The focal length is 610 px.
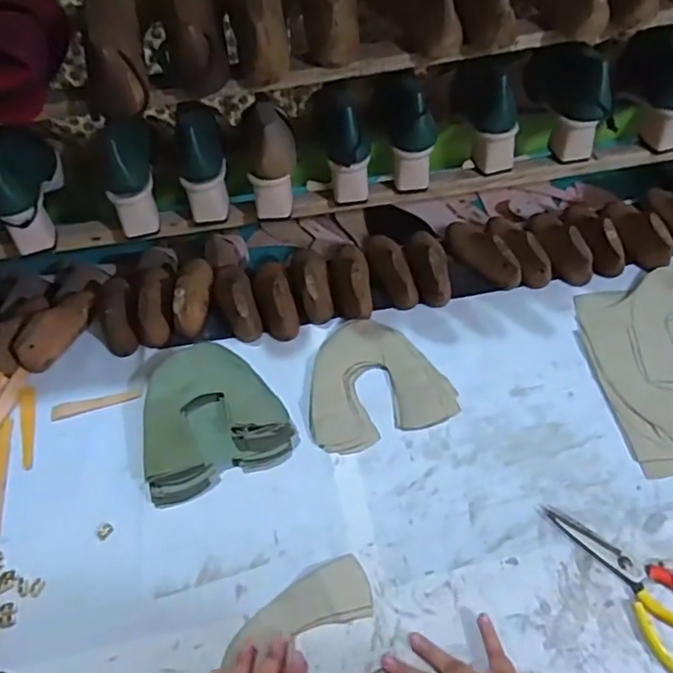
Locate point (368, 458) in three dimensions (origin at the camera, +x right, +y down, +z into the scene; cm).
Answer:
(3.7, 14.1, 70.9)

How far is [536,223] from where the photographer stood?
2.955 ft

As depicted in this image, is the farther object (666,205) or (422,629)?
(666,205)

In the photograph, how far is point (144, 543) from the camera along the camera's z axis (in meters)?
0.670

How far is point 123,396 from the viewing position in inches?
31.37

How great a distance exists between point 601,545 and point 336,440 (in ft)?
0.990

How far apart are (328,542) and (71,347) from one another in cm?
45.1

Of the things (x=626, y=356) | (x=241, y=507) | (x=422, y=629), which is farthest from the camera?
(x=626, y=356)

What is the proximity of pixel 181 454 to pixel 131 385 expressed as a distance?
0.502 feet

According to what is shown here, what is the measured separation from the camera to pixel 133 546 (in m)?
0.667

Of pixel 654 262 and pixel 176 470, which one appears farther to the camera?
pixel 654 262

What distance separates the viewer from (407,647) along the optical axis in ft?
1.909

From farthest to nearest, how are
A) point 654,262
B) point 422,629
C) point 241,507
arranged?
point 654,262, point 241,507, point 422,629

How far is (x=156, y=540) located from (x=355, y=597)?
0.227 m

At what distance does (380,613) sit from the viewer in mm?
605

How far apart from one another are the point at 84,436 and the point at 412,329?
436 millimetres

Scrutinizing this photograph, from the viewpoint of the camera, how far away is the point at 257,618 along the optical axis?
2.012 ft

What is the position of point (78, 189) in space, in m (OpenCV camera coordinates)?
(-0.480, -0.274, 1.137)

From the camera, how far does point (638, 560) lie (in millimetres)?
612

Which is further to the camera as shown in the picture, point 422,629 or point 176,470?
point 176,470

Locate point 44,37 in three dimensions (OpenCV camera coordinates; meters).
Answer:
(-0.318, -0.326, 0.666)

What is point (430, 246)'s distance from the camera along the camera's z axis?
2.761 feet

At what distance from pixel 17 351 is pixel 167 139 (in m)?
0.348
